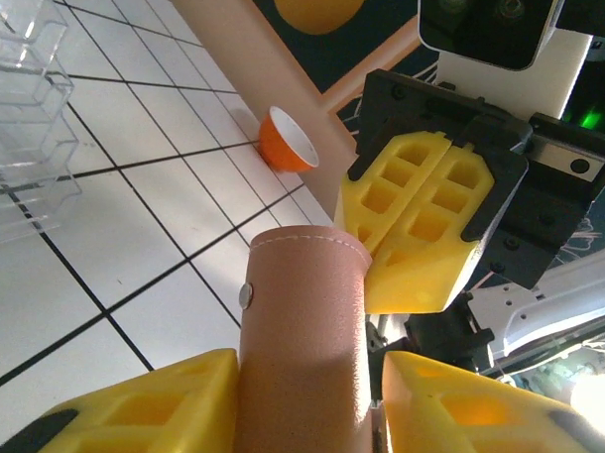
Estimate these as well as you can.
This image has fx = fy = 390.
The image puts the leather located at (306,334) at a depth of 84 mm.
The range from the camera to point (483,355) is 383 mm.
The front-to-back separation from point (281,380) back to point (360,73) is 607 mm.
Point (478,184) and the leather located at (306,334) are 82 mm apart.
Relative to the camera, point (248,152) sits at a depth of 587 mm.
